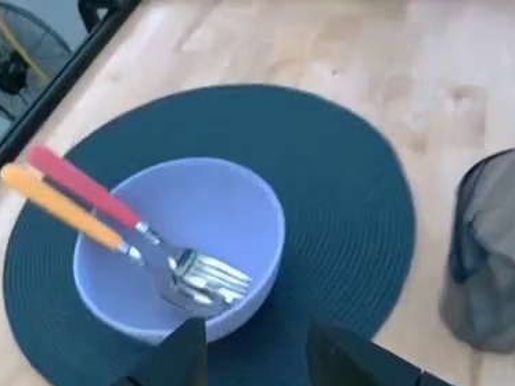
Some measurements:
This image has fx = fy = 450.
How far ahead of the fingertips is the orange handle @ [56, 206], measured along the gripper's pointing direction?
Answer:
205 mm
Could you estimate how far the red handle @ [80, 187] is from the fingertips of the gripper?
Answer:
248 mm
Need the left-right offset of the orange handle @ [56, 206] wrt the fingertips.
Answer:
left 118 mm
